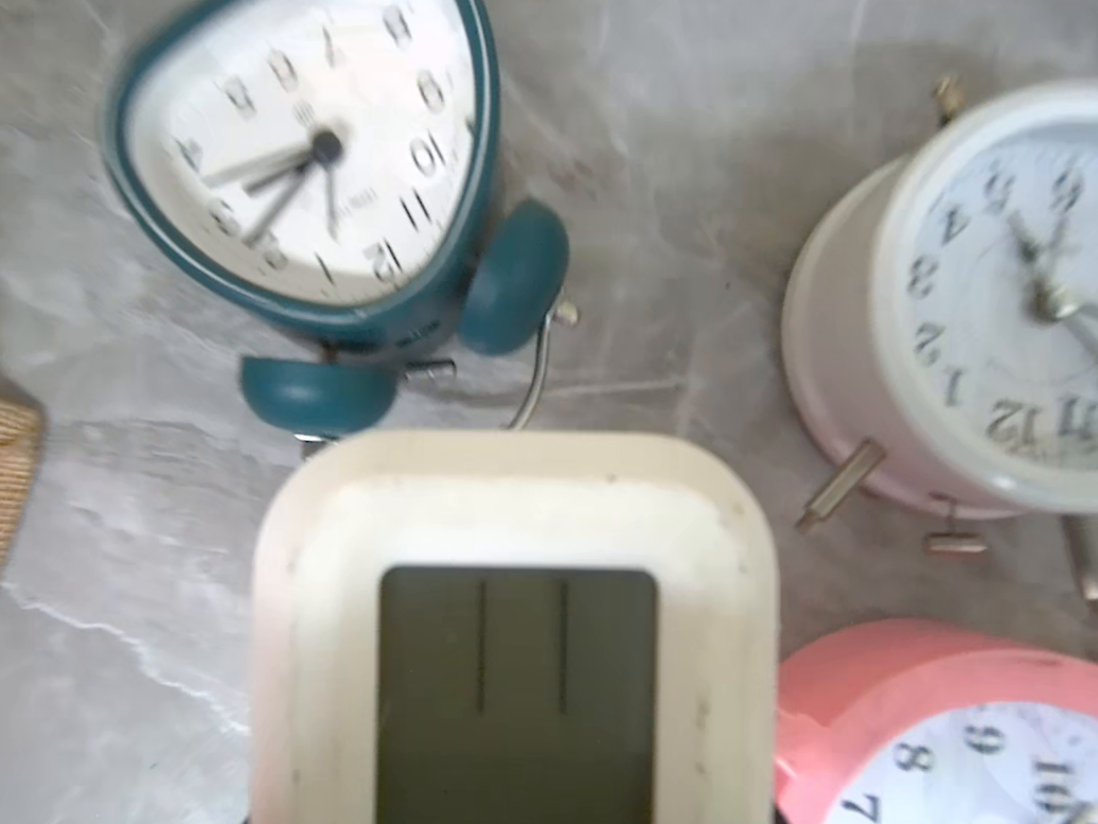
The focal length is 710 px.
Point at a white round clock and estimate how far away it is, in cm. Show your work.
Position in the image: (1043, 298)
Endpoints: (1039, 87), (1049, 511)
Size in the image = sqrt((1049 - 1039)**2 + (511 - 87)**2) = 424 px
Physical size ~ 8.0 cm
Distance from the camera = focal length * physical size / size in the image = 710 * 8.0 / 424 = 13.4 cm
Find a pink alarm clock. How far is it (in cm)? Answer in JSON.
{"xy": [1029, 811], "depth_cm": 15.2}
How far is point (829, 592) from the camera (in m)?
0.185
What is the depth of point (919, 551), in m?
0.184
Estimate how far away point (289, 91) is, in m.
0.161
